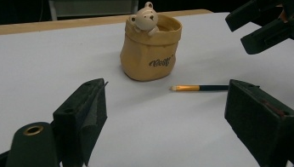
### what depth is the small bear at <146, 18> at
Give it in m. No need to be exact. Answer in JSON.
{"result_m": 0.21}

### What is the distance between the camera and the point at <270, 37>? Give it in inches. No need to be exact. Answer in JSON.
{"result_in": 7}

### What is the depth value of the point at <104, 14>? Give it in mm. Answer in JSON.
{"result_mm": 1682}

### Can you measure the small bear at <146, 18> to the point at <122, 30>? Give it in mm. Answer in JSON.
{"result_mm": 215}

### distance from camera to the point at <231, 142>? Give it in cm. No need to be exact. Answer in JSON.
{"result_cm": 21}

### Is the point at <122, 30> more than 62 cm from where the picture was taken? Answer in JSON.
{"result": false}

